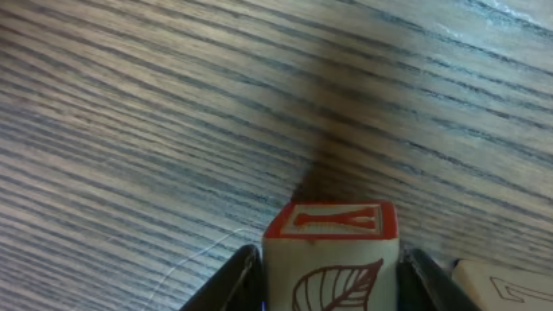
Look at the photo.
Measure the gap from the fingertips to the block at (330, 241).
13 mm.
